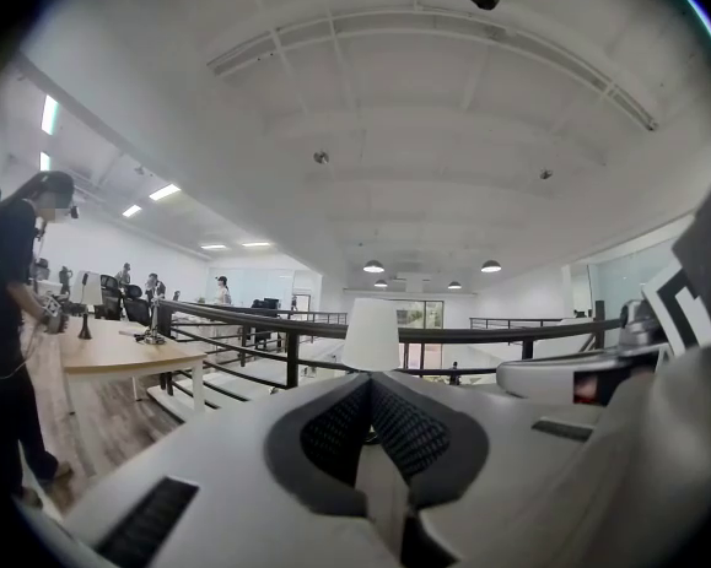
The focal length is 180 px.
At which pixel can you see the white ceiling, and how far away, in feet? Answer: x=355, y=120, 6.0 feet
What distance separates the spot at pixel x=296, y=371 from the spot at pixel x=189, y=259? Answer: 20.7 feet
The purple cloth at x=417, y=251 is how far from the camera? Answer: I can't spot any purple cloth.
